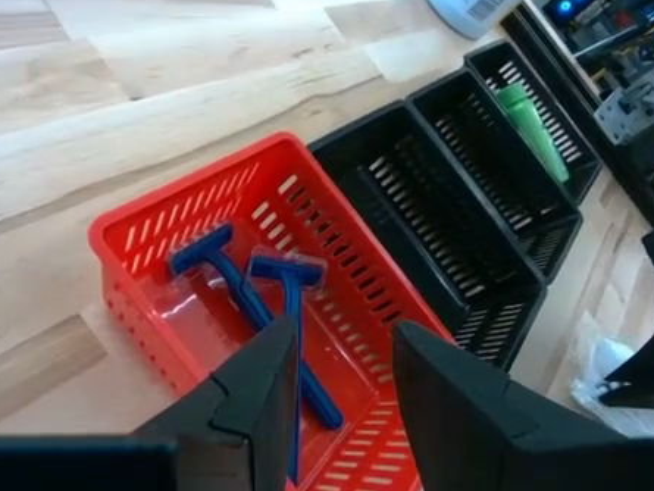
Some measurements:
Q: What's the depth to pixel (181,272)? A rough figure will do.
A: approx. 9 inches
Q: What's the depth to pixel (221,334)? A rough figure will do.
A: approx. 9 inches
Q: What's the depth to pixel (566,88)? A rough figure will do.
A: approx. 25 inches
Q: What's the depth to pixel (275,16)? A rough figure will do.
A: approx. 14 inches
